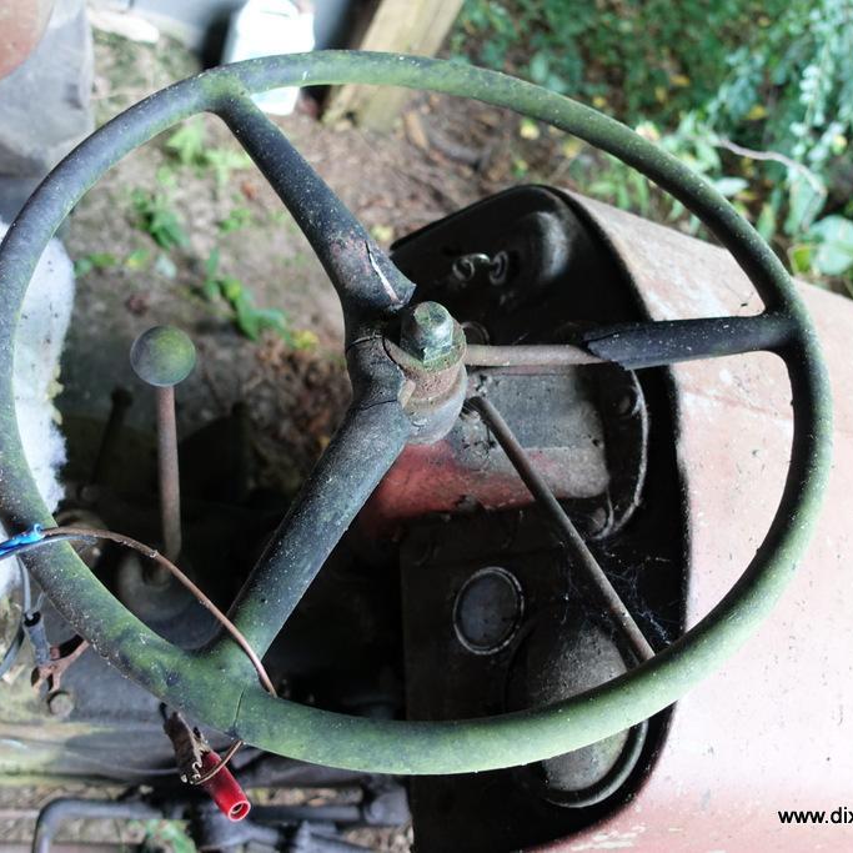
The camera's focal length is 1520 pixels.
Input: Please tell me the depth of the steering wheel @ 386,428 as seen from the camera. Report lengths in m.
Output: ~0.714 metres
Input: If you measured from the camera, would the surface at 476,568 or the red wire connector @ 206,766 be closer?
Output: the red wire connector @ 206,766
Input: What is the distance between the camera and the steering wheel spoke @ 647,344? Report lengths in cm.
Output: ~79.9 centimetres
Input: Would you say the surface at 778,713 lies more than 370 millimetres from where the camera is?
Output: yes
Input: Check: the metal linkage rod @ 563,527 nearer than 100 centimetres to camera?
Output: yes
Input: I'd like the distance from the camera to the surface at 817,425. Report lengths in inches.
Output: ~30.6 inches
